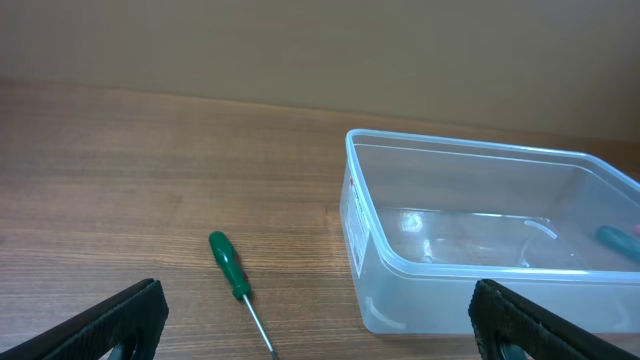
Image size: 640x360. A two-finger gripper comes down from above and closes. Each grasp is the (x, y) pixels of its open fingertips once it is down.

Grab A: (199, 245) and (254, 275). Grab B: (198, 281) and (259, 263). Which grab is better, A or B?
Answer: B

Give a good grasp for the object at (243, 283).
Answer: [[208, 276], [249, 263]]

